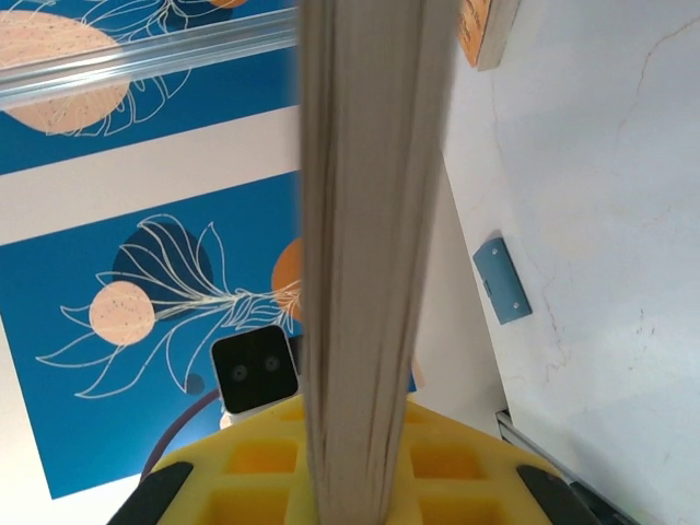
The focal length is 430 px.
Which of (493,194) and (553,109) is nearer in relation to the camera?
(553,109)

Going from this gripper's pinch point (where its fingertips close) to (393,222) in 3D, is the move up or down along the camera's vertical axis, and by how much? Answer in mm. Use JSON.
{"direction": "up", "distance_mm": 38}

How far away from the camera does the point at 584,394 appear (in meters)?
0.459

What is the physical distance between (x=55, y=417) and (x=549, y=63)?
82.9 centimetres

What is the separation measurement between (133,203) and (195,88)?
0.214 metres

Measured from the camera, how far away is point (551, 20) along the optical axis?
0.356m

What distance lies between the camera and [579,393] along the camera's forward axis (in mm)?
470

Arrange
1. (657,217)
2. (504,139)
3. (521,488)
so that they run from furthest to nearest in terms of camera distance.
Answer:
(504,139) → (657,217) → (521,488)

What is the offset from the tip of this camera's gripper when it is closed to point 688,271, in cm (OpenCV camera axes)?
(23.3, -2.7, 19.8)

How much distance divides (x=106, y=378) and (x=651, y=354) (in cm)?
73.0

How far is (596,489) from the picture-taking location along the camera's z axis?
0.486m

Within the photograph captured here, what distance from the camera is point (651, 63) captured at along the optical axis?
0.278 metres

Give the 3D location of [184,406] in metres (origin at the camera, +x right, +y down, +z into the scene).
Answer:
(-0.266, 0.234, 0.696)

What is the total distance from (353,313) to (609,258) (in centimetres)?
38.9

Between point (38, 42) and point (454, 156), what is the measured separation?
2.027 feet

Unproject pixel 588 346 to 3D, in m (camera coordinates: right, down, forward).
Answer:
(0.242, 0.084, 0.429)

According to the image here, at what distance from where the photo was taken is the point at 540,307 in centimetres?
50.4

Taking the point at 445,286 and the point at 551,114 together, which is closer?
the point at 551,114

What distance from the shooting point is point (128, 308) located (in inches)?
27.17

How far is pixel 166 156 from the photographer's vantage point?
69.5 cm

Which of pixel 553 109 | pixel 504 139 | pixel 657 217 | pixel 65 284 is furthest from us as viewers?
pixel 65 284

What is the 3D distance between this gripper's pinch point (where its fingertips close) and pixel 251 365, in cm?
15.6

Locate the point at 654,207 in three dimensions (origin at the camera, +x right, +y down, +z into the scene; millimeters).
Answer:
(220, -40, 305)

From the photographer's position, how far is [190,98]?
2.292ft

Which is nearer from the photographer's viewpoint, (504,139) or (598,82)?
(598,82)

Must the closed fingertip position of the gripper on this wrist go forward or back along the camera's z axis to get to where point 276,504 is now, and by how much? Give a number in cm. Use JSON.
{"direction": "back", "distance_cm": 3.5}

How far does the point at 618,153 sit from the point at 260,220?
0.518m
